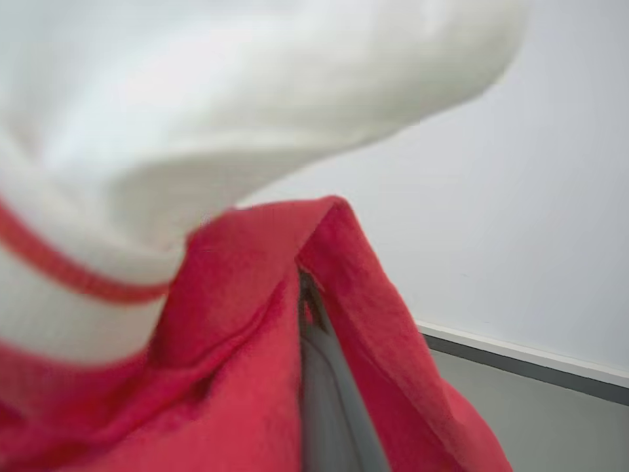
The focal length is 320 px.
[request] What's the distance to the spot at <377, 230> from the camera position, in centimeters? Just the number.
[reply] 69.6
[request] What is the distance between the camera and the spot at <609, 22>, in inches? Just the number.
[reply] 15.2
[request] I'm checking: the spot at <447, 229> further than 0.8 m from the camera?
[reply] no
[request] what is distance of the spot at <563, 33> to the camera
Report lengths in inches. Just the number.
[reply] 16.3
